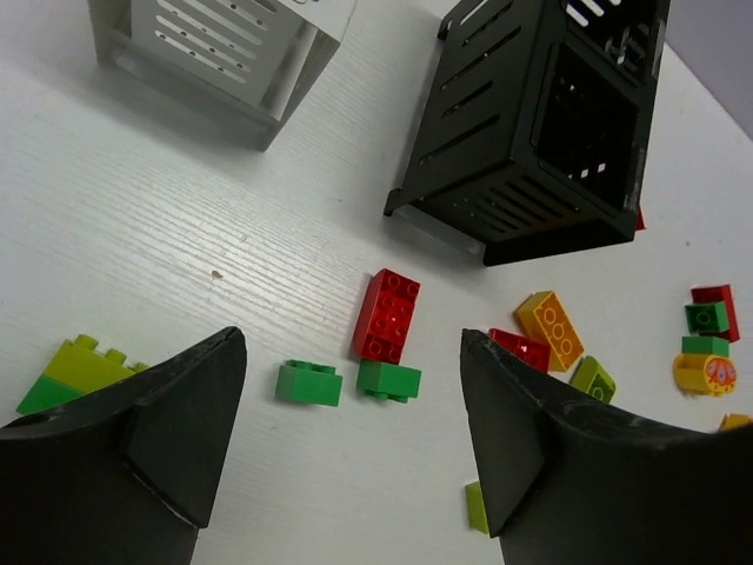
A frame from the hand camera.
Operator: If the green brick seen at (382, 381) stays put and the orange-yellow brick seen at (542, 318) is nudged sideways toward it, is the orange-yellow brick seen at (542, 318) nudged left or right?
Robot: left
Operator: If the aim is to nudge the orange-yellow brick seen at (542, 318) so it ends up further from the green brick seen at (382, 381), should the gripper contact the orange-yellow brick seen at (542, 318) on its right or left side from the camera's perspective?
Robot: left
